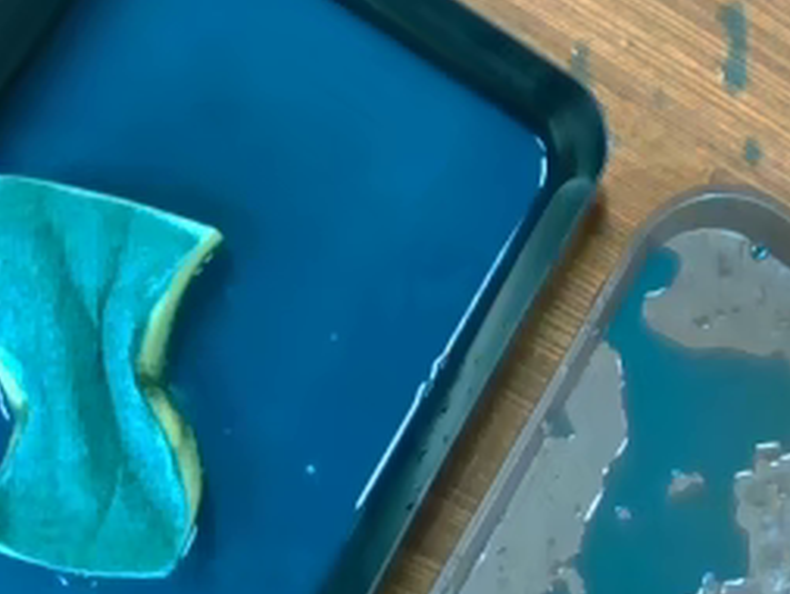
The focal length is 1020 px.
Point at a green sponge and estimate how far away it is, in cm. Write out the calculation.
Pixel: (82, 261)
Edge pixels: (67, 569), (94, 195)
Apparent span = √((94 - 67)² + (569 - 195)²) = 375 px
Physical span ≈ 11.0 cm
Depth = focal length · physical span / apparent span = 1020 · 11.0 / 375 = 29.9 cm
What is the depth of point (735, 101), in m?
0.40
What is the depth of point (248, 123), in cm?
34.4
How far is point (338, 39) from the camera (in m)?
0.35
